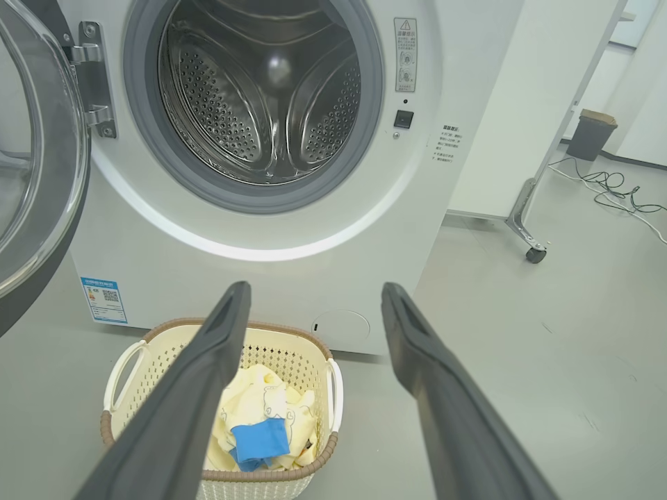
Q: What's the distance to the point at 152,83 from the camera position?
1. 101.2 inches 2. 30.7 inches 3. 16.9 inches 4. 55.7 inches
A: 3
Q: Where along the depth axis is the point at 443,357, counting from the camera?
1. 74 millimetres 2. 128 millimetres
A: 1
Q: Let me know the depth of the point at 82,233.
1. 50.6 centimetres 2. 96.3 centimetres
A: 1
